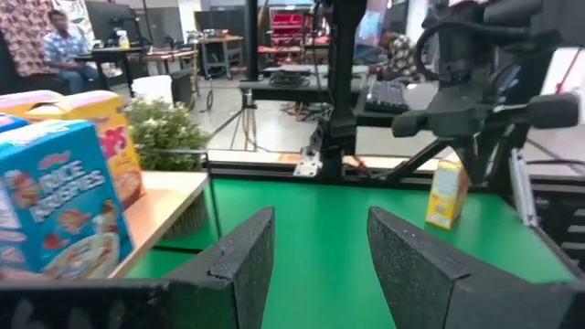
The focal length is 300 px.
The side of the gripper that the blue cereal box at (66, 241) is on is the left.
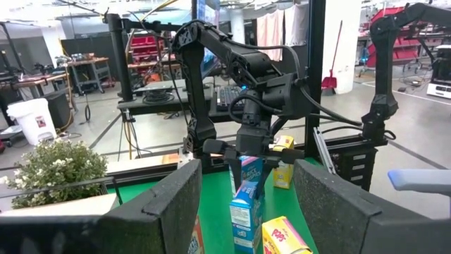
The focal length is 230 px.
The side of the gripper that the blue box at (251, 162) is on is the right.
